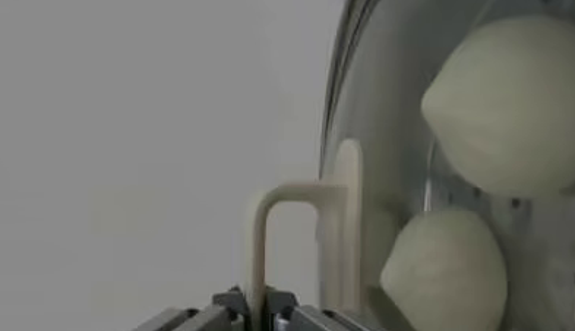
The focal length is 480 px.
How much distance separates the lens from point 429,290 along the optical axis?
0.813 feet

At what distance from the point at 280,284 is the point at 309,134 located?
16.8 cm

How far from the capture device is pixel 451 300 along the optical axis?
0.242 meters

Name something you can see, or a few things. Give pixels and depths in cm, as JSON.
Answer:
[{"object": "cream-white handle", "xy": [291, 236], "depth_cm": 52.1}]

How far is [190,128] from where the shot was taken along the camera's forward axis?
523mm

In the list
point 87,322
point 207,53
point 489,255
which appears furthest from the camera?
point 207,53

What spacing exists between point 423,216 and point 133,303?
1.068 ft

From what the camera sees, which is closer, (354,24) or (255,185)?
(354,24)

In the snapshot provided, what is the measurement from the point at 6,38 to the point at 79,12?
0.282ft

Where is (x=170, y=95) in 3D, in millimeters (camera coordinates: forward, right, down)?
(525, -131, -77)

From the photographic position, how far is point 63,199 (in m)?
0.487

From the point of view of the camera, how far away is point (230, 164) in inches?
20.55

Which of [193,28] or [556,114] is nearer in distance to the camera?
[556,114]

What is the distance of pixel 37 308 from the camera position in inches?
18.23

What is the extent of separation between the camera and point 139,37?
531 mm

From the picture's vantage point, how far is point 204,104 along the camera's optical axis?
52.9cm

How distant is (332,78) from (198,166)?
0.892 feet

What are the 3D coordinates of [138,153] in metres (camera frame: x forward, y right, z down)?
(0.508, -0.162, -0.013)
